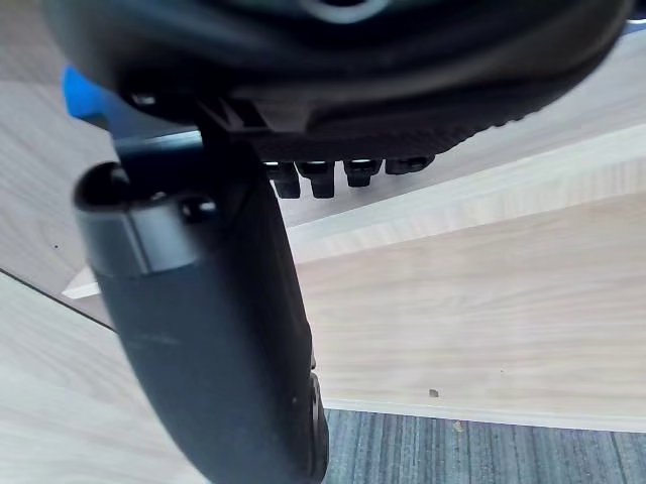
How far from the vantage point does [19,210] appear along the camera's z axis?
0.416m

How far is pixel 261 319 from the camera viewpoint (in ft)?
0.186

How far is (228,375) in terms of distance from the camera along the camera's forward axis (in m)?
0.056

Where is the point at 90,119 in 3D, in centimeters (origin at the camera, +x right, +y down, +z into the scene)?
(-4.6, -2.4, 5.8)

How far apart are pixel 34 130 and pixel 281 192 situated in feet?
1.833

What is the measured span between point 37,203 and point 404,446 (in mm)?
678

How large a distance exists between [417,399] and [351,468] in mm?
167

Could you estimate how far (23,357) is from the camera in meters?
0.399

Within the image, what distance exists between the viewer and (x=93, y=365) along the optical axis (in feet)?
1.522

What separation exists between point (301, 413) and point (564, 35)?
87mm

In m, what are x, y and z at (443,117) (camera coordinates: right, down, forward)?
(0.021, -0.024, 0.056)

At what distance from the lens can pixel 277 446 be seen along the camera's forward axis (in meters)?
0.065

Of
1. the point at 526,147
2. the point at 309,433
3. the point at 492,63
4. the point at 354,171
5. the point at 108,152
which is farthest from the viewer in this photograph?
the point at 108,152

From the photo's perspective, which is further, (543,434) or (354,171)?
(543,434)

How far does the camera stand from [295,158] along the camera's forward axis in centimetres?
7.7

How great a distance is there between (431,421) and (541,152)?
49.4cm

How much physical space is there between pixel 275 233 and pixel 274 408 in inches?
1.41

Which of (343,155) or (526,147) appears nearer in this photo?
(343,155)

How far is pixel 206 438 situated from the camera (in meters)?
0.061

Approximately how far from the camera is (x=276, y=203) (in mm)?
67

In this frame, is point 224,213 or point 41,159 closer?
point 224,213

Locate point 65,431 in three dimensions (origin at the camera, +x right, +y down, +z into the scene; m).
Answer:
(-0.388, 0.271, 0.433)

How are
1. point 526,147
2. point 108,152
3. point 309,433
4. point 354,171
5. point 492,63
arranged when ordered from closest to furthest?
point 492,63 < point 309,433 < point 354,171 < point 526,147 < point 108,152
